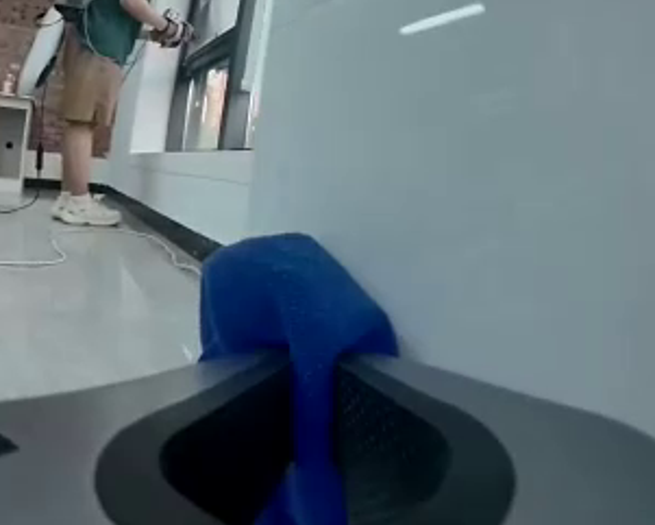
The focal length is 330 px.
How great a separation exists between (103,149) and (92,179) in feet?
1.041

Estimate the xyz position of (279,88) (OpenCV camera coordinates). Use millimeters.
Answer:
(-26, -92, 158)

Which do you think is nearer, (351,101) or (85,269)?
(351,101)

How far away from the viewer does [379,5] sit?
0.106 m

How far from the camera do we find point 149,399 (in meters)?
0.072

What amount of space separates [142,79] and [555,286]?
8.446 feet

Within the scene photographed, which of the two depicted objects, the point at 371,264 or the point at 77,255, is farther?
the point at 77,255

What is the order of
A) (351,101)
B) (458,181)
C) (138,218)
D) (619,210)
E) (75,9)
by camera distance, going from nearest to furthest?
1. (619,210)
2. (458,181)
3. (351,101)
4. (75,9)
5. (138,218)

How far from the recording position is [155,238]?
133.6cm

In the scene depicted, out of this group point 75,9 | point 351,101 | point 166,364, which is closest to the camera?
point 351,101

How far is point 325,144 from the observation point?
137 mm

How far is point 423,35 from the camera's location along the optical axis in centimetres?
9.6

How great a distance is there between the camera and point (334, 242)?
140mm

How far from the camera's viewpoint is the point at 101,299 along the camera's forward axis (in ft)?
2.272

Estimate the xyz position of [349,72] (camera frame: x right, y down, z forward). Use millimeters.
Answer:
(10, -79, 123)

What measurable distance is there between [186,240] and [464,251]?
1.274 m

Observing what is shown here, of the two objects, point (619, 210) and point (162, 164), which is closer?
point (619, 210)

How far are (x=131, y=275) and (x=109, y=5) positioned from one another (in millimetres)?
1289

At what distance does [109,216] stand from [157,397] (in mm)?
1742

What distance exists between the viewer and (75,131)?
128.6cm

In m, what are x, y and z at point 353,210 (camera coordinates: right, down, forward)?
(0.011, -0.021, 0.130)

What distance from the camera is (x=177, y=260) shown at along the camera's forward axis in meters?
1.090

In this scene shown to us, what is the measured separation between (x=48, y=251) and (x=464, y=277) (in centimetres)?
124.7
